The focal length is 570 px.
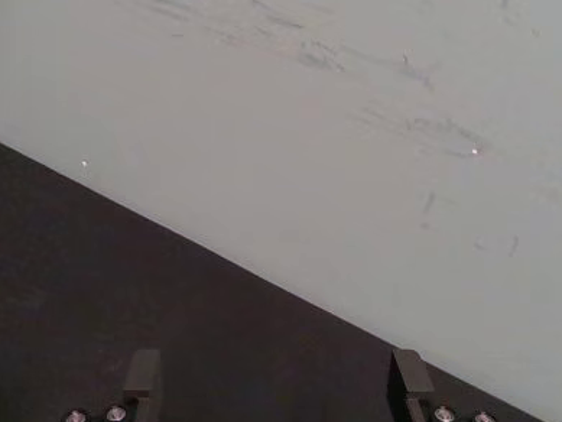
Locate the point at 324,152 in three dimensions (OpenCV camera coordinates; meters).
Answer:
(0.031, -0.043, 0.414)

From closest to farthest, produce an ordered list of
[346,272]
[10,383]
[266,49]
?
[10,383]
[266,49]
[346,272]

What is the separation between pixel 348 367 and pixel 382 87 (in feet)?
0.64

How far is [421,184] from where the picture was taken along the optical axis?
0.40 m

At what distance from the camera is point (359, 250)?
434mm

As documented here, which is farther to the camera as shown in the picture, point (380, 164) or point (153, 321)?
point (380, 164)

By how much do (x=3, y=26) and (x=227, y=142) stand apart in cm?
20.8

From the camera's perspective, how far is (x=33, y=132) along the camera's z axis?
0.47m

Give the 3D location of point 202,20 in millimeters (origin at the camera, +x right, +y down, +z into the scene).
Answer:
(-56, -137, 403)

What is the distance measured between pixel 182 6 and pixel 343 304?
0.26 meters

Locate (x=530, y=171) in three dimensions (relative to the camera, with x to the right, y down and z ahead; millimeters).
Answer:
(163, -26, 378)

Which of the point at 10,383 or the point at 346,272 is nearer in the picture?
the point at 10,383

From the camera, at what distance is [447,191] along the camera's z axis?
15.73 inches

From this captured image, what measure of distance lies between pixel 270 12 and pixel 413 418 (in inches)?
12.03

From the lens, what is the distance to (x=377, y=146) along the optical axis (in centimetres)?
40.1

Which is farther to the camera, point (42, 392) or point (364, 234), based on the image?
point (364, 234)

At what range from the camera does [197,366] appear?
34.6cm

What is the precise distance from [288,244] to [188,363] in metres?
0.14

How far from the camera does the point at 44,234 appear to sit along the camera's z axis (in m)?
0.40

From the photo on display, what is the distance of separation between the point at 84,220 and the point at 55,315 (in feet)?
0.36

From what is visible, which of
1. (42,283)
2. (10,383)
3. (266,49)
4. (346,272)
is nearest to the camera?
(10,383)

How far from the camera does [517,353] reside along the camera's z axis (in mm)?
431

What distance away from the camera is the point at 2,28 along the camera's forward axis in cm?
44.6
